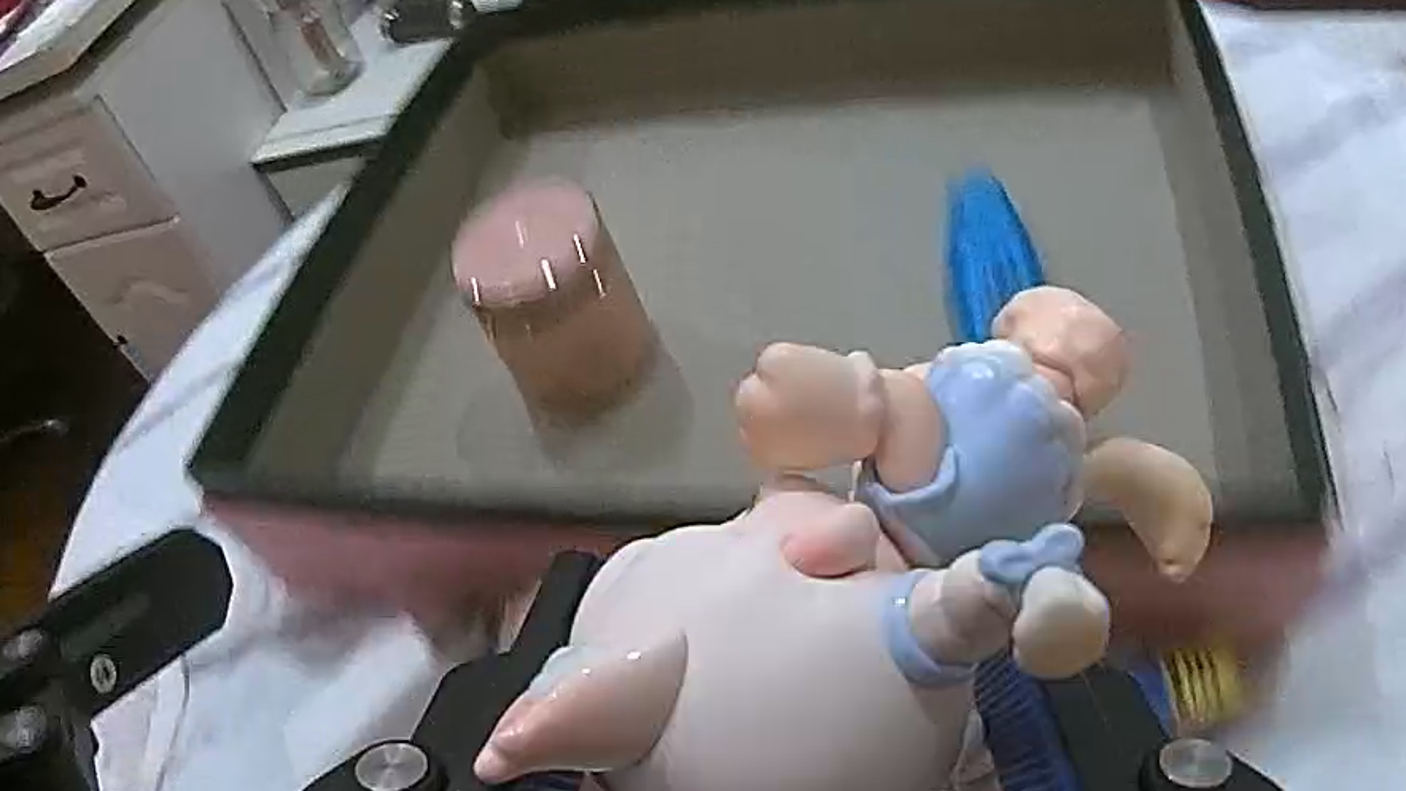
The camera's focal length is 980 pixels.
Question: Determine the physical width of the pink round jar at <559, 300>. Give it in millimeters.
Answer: 43

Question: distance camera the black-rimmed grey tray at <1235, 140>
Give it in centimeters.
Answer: 24.1

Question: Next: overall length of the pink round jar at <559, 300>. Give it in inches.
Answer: 2.8

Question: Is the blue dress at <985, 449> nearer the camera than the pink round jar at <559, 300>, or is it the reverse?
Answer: blue dress

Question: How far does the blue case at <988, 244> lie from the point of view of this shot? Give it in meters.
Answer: 0.279

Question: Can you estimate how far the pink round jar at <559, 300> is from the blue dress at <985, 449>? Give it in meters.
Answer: 0.180

